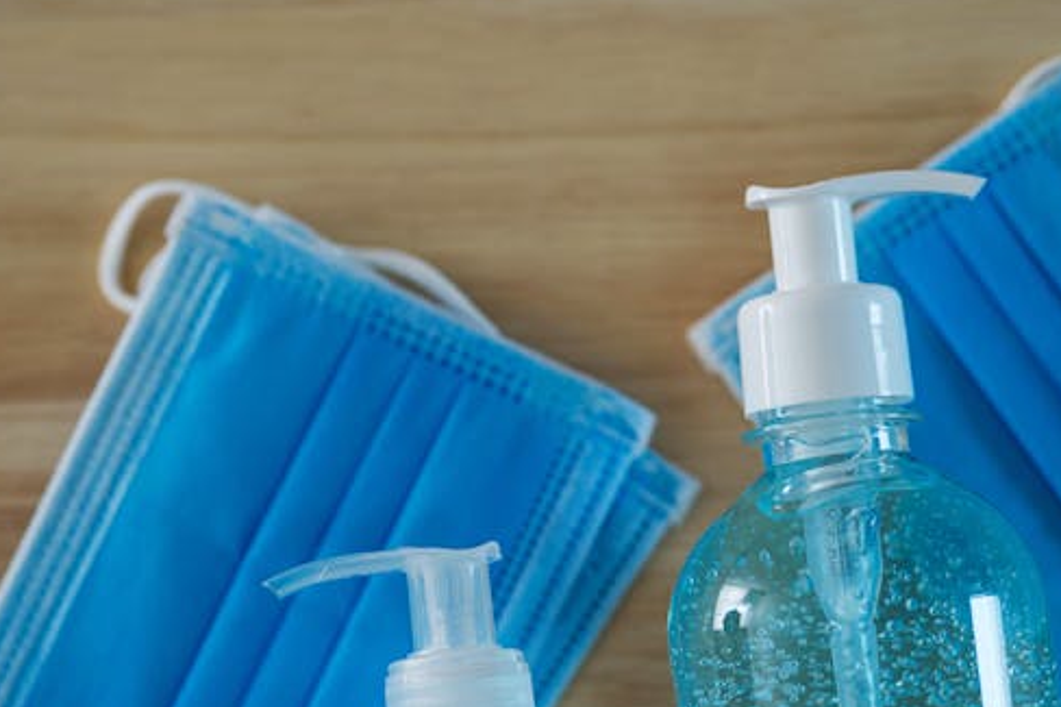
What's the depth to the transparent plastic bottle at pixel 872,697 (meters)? approx. 0.451 m
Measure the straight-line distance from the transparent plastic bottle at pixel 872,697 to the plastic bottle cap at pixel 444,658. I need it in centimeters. approx. 7.4 cm
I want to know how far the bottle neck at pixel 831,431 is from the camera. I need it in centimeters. approx. 45.6 cm
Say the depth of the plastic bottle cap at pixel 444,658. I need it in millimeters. approx. 450 mm
